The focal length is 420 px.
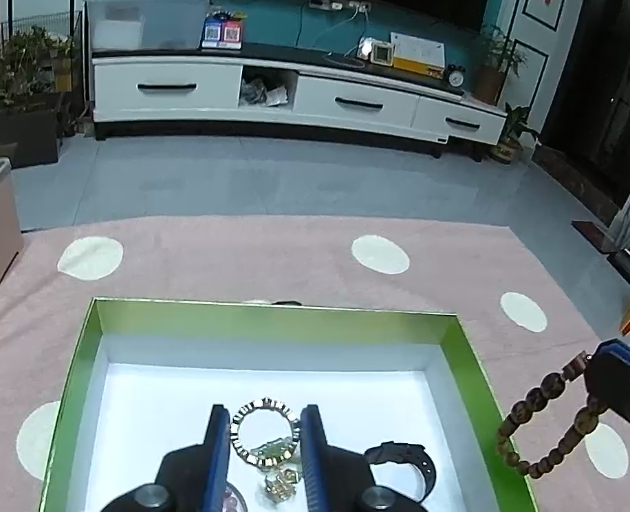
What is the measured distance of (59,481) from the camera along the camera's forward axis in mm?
168

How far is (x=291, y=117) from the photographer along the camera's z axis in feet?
5.88

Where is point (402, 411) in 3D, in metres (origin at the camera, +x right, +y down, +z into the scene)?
(0.073, 0.124, 0.323)

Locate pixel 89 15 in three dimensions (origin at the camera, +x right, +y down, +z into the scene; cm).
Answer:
(-81.3, -95.9, 126.0)

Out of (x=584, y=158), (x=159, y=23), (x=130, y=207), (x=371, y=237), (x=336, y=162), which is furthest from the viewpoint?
(x=584, y=158)

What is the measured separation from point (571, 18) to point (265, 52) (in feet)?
6.75

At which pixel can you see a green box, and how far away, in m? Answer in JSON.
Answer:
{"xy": [277, 310], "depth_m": 0.288}

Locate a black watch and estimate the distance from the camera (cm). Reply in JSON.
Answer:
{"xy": [409, 466], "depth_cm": 28.4}

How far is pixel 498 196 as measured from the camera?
2.00 metres

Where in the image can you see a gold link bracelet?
(246, 424)

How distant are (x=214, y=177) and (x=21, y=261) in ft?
3.88

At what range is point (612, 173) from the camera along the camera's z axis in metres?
2.41

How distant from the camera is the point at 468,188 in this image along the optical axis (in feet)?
6.46

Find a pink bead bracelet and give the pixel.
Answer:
(234, 510)

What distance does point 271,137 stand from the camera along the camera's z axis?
1881 mm

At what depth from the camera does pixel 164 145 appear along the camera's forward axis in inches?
64.96

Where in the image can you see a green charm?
(277,449)

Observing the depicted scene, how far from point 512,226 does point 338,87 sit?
0.97 metres

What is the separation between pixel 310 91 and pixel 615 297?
1.61m

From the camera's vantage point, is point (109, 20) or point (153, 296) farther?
point (109, 20)

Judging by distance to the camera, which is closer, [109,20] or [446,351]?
[446,351]

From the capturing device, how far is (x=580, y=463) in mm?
313
